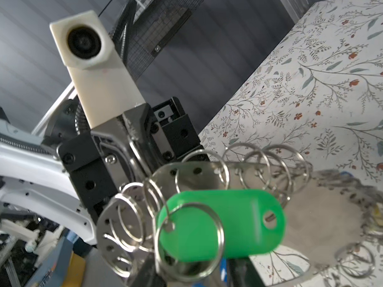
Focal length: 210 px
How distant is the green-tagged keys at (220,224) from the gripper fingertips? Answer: Around 1.4 in to the green-tagged keys at (220,224).
